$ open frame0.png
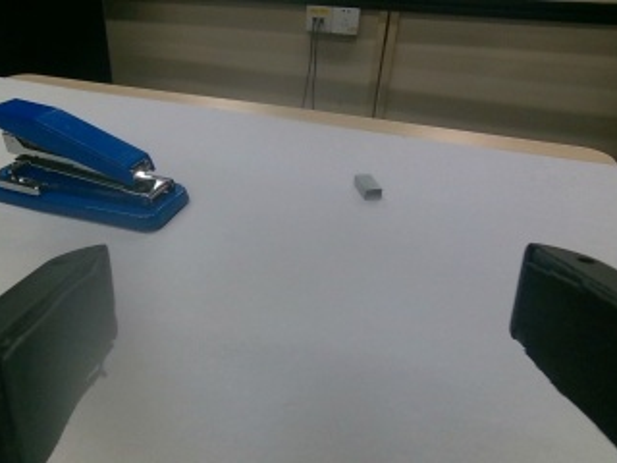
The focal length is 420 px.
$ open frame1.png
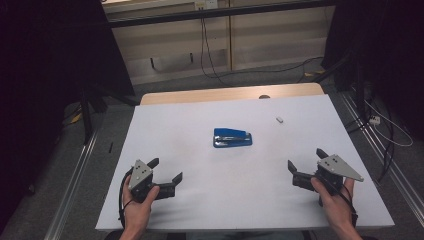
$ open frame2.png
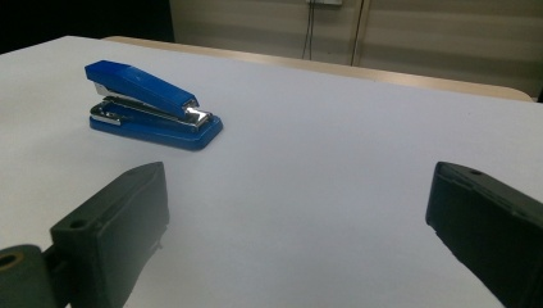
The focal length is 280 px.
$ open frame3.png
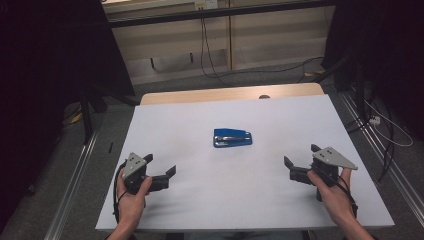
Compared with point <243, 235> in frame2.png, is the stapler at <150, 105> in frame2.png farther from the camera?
Yes.
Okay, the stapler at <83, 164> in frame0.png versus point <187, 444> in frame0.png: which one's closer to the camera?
Point <187, 444> in frame0.png.
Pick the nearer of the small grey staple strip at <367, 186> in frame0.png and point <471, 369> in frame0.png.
Point <471, 369> in frame0.png.
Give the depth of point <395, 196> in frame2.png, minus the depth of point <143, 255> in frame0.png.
-31 millimeters.
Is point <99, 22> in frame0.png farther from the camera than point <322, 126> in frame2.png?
Yes.
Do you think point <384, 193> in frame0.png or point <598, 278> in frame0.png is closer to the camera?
Point <598, 278> in frame0.png.
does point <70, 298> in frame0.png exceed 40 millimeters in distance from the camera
Yes.
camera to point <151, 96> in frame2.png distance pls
247 millimeters.
